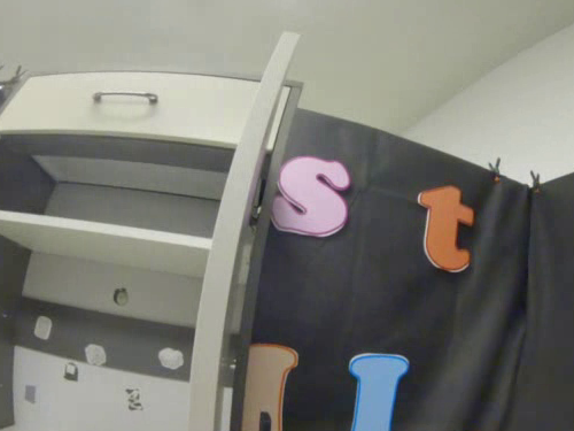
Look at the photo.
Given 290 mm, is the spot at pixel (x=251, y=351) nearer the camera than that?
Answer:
no
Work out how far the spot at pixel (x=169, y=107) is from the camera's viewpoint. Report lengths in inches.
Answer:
I'd say 19.0 in.
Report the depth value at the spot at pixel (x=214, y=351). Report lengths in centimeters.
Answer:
16.3 cm, roughly.
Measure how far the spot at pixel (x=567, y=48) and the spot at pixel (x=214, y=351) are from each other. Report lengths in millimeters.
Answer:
About 1775 mm, straight-line.
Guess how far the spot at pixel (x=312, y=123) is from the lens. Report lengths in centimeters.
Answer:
94.0 cm from the camera.
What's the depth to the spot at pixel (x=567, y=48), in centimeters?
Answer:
Roughly 109.9 cm.
